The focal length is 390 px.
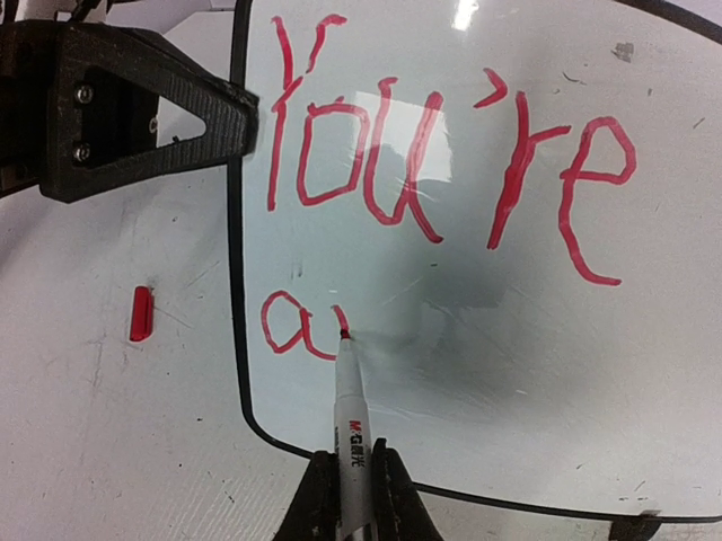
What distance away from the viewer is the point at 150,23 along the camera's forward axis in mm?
520

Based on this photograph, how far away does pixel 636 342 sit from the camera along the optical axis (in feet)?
0.350

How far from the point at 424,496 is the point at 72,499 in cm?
24.2

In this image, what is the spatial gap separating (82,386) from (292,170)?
0.817 feet

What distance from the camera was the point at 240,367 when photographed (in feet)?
0.550

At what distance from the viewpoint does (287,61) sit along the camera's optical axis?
103 millimetres

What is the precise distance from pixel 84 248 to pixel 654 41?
16.11 inches

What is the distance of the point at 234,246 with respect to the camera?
13.8 cm

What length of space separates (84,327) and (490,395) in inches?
11.74

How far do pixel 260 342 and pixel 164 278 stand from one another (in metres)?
0.163

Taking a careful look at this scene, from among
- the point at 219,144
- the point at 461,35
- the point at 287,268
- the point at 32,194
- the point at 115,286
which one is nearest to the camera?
the point at 461,35

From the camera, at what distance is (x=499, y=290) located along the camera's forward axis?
11.5 centimetres

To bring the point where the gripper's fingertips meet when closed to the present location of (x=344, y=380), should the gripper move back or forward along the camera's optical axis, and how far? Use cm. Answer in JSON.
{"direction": "forward", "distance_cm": 2.2}

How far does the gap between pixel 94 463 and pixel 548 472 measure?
27.9 cm

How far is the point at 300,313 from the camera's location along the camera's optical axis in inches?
5.59

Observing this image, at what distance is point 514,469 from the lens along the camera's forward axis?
0.147m

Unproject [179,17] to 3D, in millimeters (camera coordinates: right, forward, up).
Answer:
(-321, 567, 481)

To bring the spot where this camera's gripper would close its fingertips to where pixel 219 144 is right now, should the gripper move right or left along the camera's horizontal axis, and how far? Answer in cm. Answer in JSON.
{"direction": "left", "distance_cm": 4.4}

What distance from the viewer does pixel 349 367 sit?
12.1 cm

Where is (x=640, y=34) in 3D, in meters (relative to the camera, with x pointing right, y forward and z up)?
(0.076, 0.069, 0.064)

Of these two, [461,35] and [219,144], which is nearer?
[461,35]

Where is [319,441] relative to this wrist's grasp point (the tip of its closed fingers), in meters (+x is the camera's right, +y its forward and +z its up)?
(-0.017, 0.079, -0.028)

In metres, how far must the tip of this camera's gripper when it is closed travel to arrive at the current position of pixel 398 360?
0.051

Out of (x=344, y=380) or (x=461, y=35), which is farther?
(x=344, y=380)

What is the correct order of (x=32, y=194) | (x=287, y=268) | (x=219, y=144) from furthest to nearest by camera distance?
(x=32, y=194), (x=287, y=268), (x=219, y=144)

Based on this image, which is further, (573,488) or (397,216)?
(573,488)

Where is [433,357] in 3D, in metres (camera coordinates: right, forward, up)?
(0.029, 0.133, -0.030)
